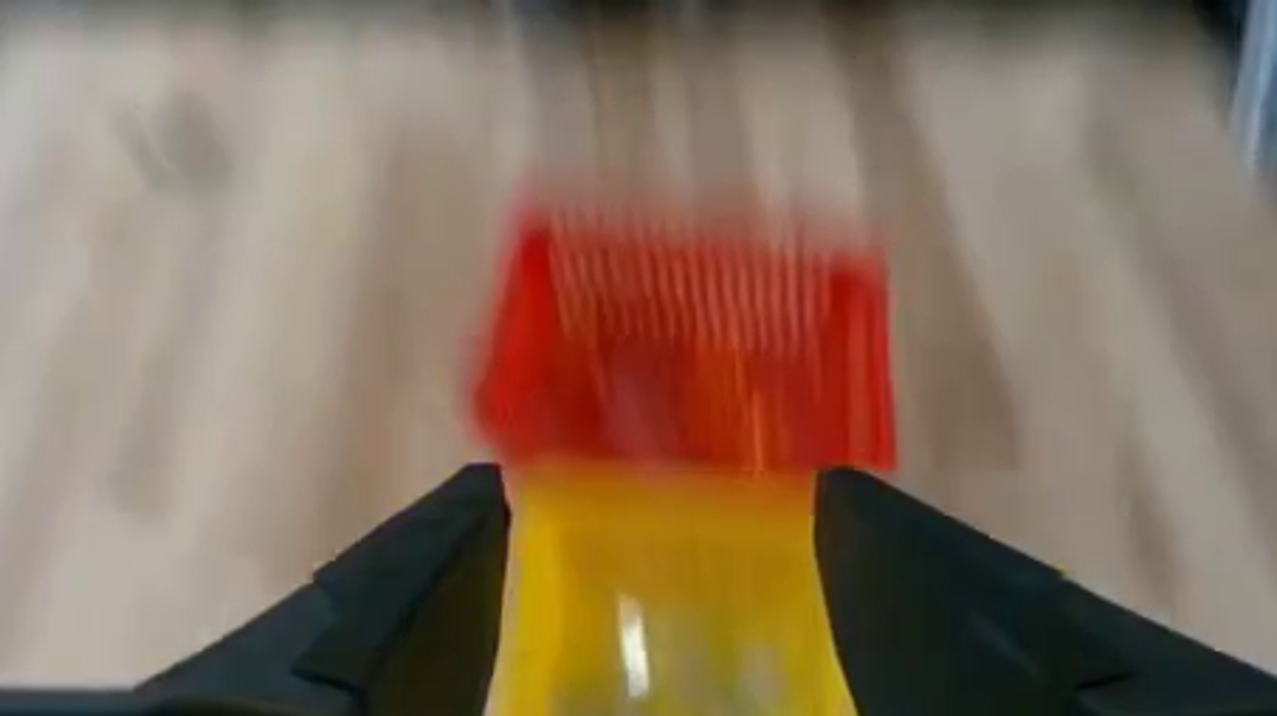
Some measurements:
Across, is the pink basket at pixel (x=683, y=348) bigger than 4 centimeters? yes
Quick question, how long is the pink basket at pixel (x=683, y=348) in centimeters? 15.4
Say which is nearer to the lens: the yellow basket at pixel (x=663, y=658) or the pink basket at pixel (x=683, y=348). yellow basket
